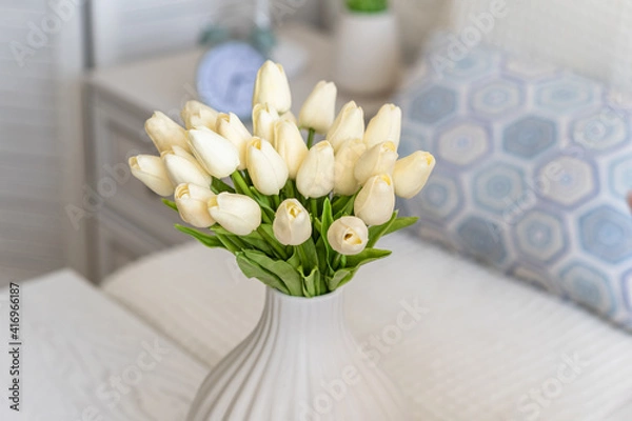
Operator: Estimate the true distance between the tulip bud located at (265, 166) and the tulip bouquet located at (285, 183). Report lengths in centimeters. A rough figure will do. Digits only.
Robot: 5
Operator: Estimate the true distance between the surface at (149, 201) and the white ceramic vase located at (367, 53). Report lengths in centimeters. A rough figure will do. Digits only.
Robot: 39
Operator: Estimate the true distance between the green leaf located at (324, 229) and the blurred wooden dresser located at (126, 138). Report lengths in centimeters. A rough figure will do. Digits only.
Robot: 92
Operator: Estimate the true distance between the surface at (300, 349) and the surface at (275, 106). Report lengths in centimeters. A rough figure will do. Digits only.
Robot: 21
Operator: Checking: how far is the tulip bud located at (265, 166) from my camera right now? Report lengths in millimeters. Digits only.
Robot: 1108
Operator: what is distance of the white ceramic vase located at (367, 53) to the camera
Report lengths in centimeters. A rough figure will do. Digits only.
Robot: 193
